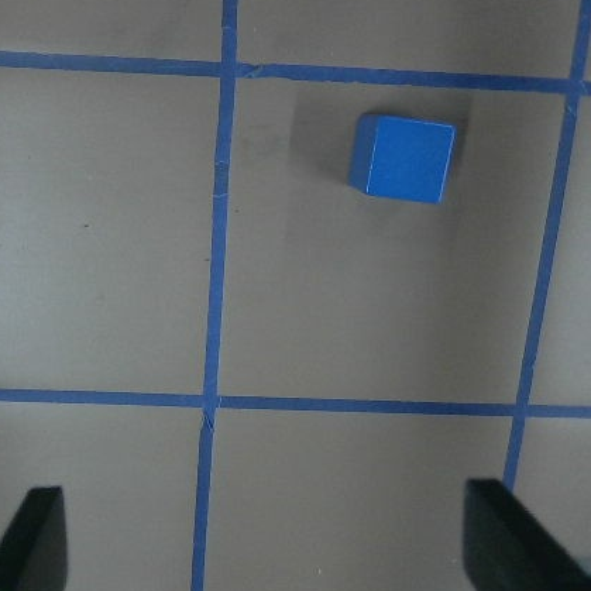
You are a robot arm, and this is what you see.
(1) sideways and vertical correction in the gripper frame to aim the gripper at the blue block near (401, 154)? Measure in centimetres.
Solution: Go 10 cm to the right and 10 cm up.
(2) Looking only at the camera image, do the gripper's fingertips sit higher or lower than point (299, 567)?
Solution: The gripper's fingertips are higher in the camera image.
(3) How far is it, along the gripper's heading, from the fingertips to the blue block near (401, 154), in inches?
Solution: Around 10 in forward.
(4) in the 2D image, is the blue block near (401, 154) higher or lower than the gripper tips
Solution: In the 2D image, the blue block near (401, 154) appears higher than the gripper tips.
